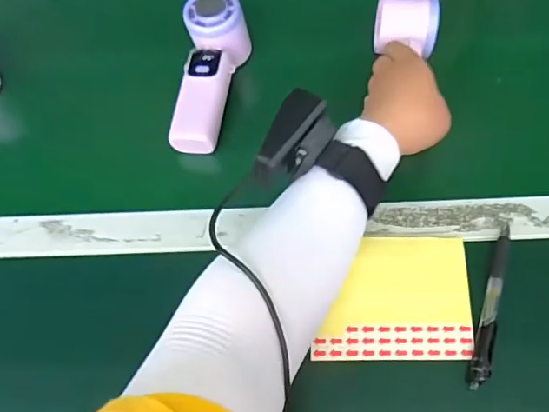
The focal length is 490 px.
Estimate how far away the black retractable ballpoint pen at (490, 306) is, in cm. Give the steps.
Opposite edges: (504, 222), (477, 389)
Physical size across the line of sight ≈ 13.0 cm
Apparent size = √((504 − 477)² + (389 − 222)²) = 169 px
Depth = focal length × physical size ÷ apparent size = 490 × 13.0 ÷ 169 = 37.7 cm
